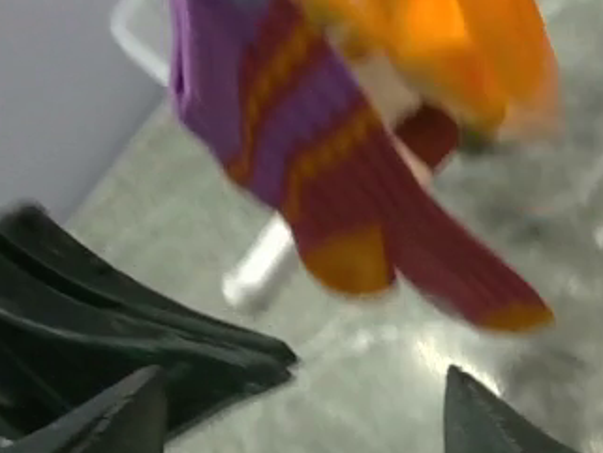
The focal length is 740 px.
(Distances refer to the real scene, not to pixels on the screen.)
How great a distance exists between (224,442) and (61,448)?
1.648 ft

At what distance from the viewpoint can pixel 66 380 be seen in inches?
10.65

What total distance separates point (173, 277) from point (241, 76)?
0.459 metres

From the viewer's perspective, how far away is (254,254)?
632 mm

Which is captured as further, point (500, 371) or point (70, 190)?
point (70, 190)

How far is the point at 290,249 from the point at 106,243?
0.797 feet

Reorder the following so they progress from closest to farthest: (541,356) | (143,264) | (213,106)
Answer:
(213,106) < (541,356) < (143,264)

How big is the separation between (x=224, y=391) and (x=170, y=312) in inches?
1.40

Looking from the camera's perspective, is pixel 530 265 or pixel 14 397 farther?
pixel 530 265

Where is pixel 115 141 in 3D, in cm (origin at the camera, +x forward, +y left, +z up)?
(87.1, 21.4, 9.6)

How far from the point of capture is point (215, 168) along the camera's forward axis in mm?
745

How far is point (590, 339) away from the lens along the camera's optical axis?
1.559 ft

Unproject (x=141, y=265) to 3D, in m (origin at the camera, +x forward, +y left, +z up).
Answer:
(0.730, 0.156, -0.039)

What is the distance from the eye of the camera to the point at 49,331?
25.8 cm

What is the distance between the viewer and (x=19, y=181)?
32.07 inches

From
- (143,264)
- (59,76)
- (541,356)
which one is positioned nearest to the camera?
(541,356)

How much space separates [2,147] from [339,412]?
0.475 m

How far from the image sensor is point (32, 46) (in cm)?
77.2

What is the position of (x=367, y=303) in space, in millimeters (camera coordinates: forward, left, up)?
(576, -52, -61)

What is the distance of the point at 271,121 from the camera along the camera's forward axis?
0.915ft

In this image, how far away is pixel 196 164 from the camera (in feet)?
2.502

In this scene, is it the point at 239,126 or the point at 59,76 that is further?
the point at 59,76

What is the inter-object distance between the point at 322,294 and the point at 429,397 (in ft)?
0.440
